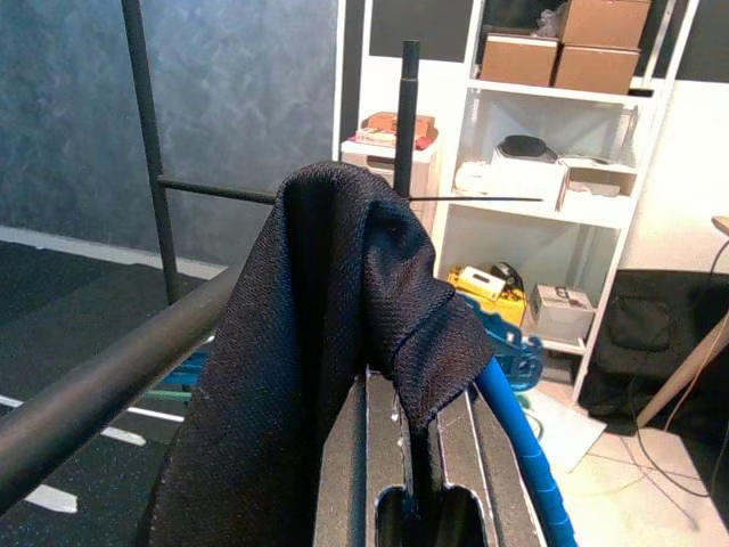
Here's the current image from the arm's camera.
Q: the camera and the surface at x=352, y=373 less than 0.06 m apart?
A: no
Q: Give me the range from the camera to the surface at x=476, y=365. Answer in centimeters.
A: It's about 8.1 cm away.
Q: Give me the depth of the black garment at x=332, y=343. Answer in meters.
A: About 0.090 m.
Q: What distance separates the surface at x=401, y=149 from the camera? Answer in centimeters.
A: Its depth is about 65.9 cm.
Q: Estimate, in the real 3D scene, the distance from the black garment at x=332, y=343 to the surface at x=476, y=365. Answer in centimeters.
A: About 2.8 cm, straight-line.
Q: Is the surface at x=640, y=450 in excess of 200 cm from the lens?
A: no
